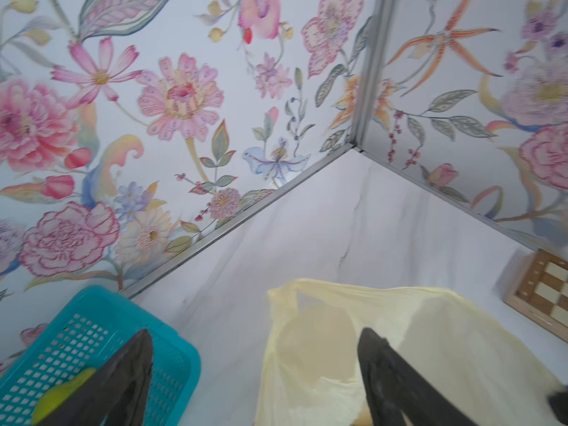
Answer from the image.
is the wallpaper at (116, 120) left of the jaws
yes
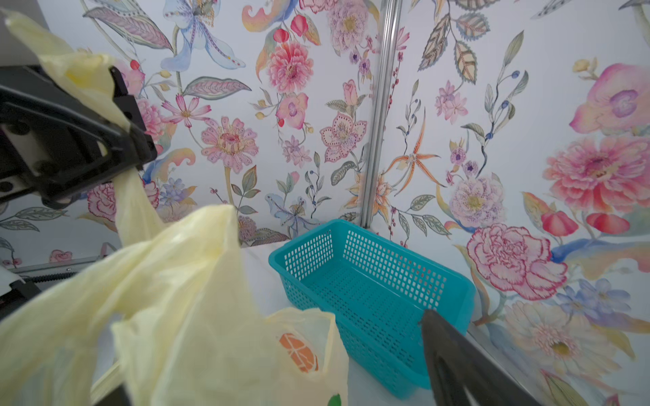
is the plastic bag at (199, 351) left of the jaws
yes
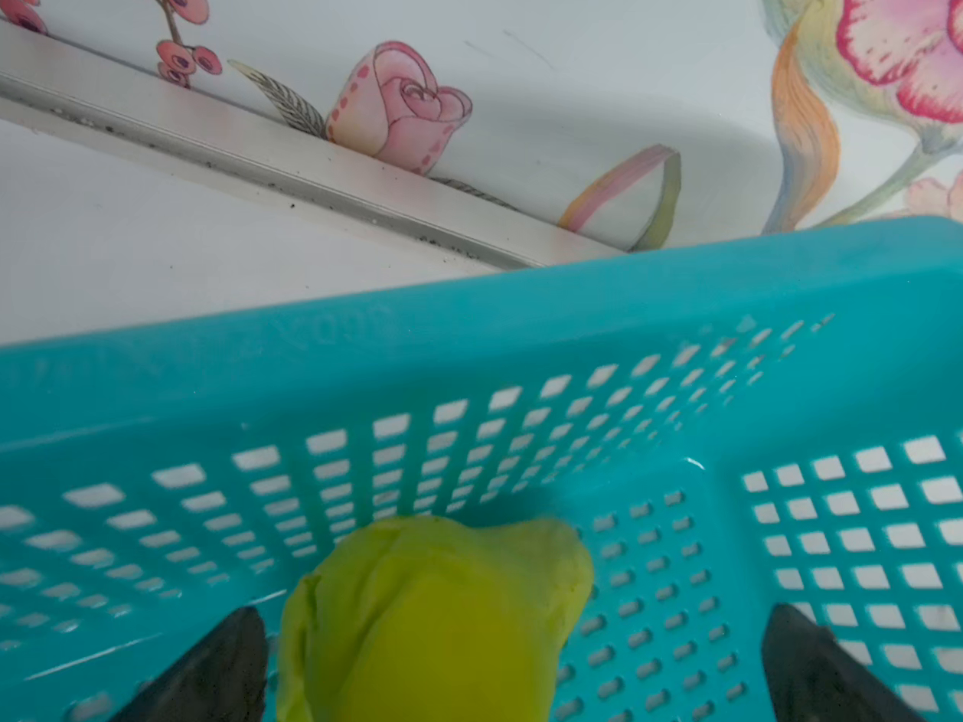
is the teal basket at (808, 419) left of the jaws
no
